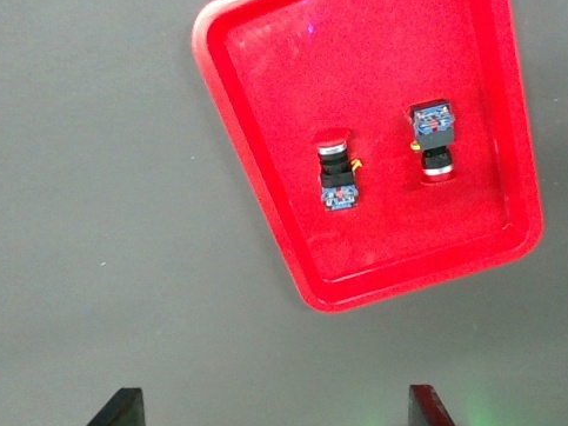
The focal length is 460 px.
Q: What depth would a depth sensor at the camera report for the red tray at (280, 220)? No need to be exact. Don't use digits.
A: Forty-seven centimetres.
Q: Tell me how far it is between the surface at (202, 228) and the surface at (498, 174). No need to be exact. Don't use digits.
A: Thirty-two centimetres.
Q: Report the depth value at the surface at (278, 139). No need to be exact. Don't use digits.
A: Forty-six centimetres.
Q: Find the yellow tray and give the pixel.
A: Not in the image.
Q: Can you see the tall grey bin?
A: No.
